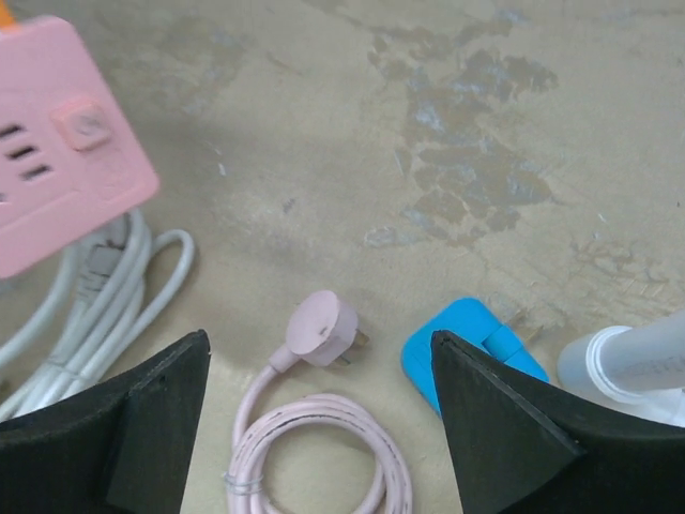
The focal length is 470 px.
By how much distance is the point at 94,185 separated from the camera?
14.2cm

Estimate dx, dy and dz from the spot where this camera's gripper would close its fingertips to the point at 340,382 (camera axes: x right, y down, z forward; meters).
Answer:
(0.006, 0.040, 0.103)

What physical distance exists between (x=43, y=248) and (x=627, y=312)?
0.900ft

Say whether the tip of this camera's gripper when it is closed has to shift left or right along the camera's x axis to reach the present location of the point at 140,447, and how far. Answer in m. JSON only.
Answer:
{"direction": "left", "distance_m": 0.033}

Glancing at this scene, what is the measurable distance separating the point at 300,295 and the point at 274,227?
1.82 inches

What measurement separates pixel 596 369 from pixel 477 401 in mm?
121

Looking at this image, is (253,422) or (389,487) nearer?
(389,487)

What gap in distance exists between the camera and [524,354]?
236 millimetres

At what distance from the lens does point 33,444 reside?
0.059 meters

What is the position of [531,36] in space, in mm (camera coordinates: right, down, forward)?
(129, -150, 323)

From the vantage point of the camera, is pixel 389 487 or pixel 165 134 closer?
pixel 389 487

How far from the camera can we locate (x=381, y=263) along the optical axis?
273 millimetres

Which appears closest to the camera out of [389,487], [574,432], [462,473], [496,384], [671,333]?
[574,432]

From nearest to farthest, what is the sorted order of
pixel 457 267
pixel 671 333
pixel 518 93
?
1. pixel 671 333
2. pixel 457 267
3. pixel 518 93

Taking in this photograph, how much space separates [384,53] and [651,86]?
0.568 ft

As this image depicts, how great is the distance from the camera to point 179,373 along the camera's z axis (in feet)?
0.379

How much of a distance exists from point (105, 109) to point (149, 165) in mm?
21

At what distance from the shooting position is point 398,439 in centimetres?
24.0

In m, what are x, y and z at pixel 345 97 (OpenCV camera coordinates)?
(0.001, -0.107, 0.314)

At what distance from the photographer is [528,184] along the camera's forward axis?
0.285m

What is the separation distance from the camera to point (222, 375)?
0.256 meters

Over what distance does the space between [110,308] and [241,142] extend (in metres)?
0.133

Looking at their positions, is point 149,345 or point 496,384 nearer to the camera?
point 496,384

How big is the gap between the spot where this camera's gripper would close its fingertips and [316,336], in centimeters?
7.5

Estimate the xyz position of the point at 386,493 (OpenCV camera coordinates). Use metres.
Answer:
(0.022, 0.116, 0.227)

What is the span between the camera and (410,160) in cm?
29.5

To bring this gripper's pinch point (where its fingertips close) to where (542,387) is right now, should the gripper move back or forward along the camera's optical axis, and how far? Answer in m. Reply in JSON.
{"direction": "back", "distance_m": 0.050}
